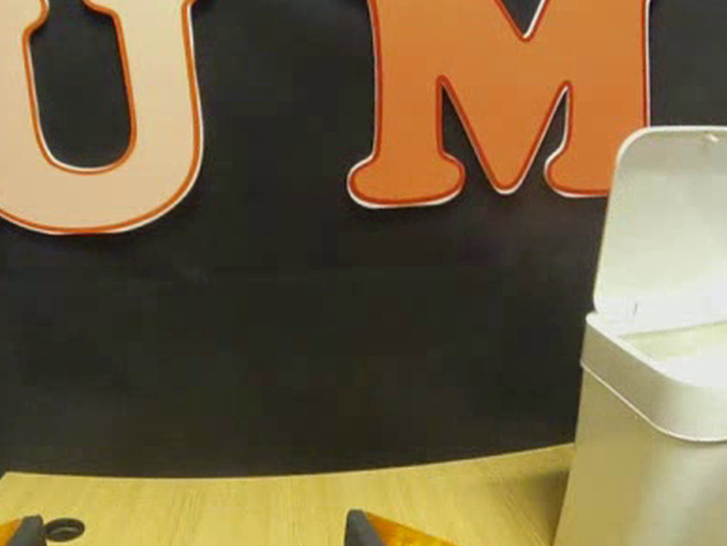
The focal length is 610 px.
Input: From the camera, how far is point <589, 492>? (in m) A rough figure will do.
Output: I'd say 0.45 m.
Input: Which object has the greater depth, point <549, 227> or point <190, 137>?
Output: Farther: point <549, 227>
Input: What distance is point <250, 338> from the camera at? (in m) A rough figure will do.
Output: The depth is 0.58 m.
